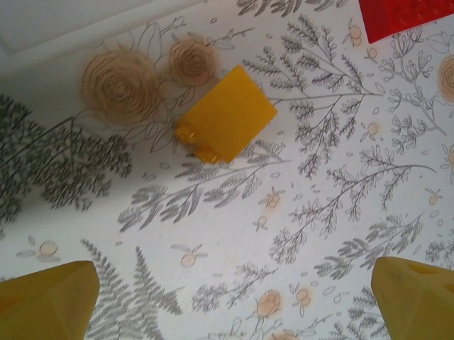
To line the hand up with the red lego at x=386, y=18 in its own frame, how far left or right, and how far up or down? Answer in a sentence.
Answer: To line the gripper up with the red lego at x=386, y=18 in its own frame, it should move 10.2 cm right and 8.4 cm up.
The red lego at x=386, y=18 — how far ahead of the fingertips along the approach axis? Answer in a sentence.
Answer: The forward distance from the fingertips along the gripper's pointing direction to the red lego at x=386, y=18 is 13.8 cm.
